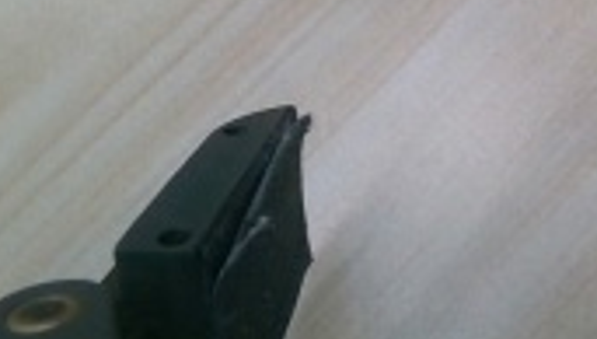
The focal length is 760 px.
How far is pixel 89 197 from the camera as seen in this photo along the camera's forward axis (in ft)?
0.46

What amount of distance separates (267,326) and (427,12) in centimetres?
7.8

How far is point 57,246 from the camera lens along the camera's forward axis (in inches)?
5.37

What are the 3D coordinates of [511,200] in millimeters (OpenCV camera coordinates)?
(37, 6, 128)

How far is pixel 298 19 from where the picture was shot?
146mm

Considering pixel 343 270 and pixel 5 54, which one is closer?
pixel 343 270

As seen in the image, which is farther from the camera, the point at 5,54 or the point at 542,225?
the point at 5,54

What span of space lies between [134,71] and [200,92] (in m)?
0.01

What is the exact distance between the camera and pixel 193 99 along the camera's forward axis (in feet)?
0.47

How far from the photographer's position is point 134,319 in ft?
0.24

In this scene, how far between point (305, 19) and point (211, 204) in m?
0.07

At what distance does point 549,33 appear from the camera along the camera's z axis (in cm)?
13.8

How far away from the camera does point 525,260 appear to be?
4.88 inches

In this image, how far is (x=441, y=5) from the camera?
143 millimetres

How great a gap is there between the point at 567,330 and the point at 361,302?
34 mm

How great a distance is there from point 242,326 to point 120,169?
6.6 centimetres

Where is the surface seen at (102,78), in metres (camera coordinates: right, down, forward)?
(-0.035, -0.017, 0.147)

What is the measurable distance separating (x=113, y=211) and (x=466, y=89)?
6.5 cm

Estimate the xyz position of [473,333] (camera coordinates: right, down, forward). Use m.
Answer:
(0.028, 0.026, 0.121)

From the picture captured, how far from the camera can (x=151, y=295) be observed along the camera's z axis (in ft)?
0.24
